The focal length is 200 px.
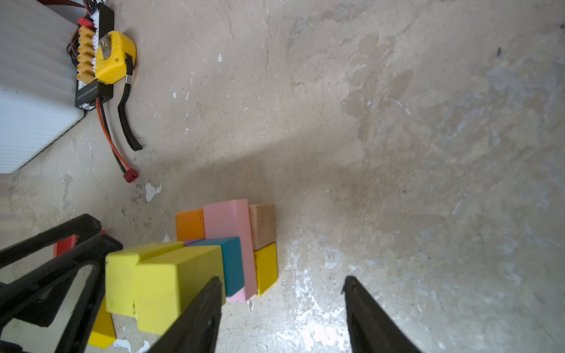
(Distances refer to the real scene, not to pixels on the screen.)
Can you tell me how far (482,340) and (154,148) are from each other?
32.0 centimetres

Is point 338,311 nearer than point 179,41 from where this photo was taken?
Yes

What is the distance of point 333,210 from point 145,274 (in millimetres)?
118

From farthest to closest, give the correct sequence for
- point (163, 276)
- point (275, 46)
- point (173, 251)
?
point (275, 46) > point (173, 251) > point (163, 276)

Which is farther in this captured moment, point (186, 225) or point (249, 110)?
point (249, 110)

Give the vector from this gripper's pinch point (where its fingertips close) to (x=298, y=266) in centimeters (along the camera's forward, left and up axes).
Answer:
(6.2, -1.4, -1.7)

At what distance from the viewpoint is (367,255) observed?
0.137 meters

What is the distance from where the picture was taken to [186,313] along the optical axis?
0.071 m

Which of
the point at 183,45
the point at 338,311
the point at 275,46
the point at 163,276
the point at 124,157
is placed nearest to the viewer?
the point at 163,276

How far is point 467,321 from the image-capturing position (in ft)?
0.371

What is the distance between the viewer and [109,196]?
0.276 metres

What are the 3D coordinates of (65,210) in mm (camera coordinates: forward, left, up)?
(327, 357, -53)

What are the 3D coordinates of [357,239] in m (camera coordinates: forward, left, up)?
(0.140, -0.054, -0.042)

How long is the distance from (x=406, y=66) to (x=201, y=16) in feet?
0.730

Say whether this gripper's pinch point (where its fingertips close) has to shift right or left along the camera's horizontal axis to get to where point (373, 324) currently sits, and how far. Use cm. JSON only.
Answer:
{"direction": "right", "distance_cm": 3.2}

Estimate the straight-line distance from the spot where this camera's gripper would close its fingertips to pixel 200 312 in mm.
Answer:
36

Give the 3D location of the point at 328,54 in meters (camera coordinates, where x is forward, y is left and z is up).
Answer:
(0.159, -0.037, 0.091)

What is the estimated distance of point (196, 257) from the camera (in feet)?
0.310

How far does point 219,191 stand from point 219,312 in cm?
11.7

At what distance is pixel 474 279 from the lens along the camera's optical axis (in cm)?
11.3

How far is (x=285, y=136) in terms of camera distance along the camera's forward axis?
170 millimetres

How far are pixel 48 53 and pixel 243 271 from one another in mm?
421

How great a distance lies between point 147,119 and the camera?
0.253 m

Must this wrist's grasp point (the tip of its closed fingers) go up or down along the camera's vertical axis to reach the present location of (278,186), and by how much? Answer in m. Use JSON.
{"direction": "up", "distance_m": 0.041}

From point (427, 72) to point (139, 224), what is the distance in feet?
1.036

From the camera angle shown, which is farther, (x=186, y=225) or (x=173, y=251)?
(x=186, y=225)

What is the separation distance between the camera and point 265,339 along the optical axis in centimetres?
16.3
